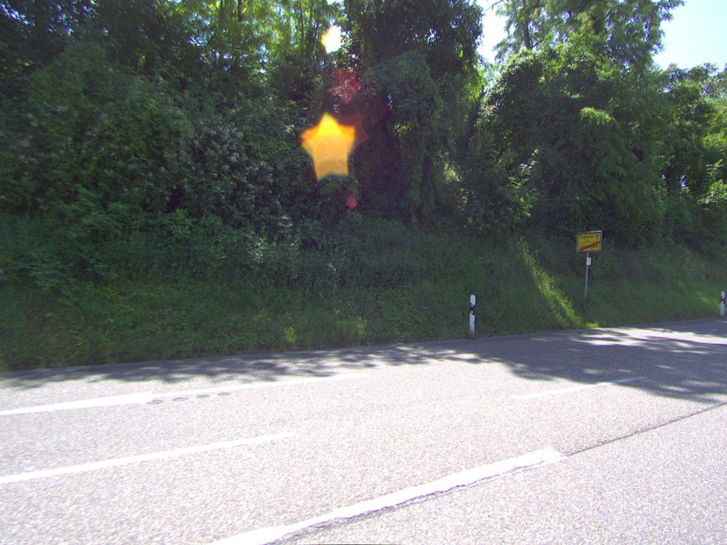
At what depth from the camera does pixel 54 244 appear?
9.32 m

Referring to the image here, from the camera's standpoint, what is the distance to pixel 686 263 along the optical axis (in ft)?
73.1

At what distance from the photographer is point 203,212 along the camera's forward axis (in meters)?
11.5

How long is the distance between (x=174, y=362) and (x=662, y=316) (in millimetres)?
17414

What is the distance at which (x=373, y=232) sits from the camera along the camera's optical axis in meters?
15.3

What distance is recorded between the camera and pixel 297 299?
11062 millimetres

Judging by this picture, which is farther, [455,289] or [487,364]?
[455,289]

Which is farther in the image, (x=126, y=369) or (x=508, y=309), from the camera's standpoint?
(x=508, y=309)

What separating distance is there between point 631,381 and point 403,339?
4794mm

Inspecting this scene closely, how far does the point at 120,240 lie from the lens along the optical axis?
33.1 ft

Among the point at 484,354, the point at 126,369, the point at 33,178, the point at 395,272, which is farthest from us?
the point at 395,272

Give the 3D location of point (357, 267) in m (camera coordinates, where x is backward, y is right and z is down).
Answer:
(-12.48, -0.17, -0.14)

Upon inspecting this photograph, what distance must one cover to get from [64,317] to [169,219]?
11.0ft

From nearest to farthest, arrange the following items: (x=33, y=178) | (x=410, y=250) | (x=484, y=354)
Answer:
(x=484, y=354), (x=33, y=178), (x=410, y=250)

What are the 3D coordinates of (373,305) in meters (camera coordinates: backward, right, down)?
(-12.04, 0.26, 0.85)

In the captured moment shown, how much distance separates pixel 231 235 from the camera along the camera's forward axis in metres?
12.1

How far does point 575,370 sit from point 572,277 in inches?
421

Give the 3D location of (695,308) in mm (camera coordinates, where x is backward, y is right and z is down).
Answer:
(-19257, 14091, 1453)

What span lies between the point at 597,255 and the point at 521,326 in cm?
733

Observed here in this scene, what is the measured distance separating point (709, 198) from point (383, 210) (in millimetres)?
19579

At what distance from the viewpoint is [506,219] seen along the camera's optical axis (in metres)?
16.1

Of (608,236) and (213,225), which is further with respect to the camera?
(608,236)

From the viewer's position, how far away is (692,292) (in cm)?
2066
